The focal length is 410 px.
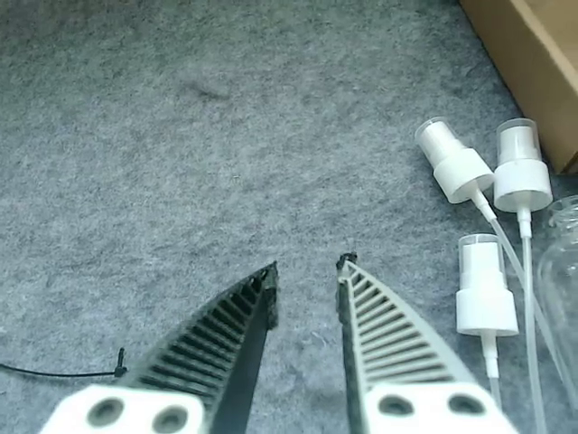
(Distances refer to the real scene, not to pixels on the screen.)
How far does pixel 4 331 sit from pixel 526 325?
266 millimetres

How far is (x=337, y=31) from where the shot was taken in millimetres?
262

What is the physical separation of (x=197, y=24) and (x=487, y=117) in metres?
0.201

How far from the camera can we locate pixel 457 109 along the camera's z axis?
0.224 metres

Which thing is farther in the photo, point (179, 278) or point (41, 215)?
point (41, 215)

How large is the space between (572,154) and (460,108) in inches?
2.45

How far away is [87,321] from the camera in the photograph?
21.9 cm

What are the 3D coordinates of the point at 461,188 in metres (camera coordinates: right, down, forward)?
(0.081, -0.013, 0.191)

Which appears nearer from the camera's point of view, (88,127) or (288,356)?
(288,356)

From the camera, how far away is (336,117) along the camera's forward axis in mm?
237

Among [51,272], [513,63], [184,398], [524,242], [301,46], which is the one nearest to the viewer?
[184,398]

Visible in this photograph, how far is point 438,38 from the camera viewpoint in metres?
0.245

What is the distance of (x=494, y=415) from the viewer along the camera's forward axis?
0.070m

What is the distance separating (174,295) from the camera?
21.4cm

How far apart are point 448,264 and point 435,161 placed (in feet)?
0.168

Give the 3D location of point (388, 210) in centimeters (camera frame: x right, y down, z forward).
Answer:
(5.1, -0.3, 21.0)

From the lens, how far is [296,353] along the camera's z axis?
0.628 feet

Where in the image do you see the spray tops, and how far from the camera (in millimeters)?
(452, 163), 196 millimeters
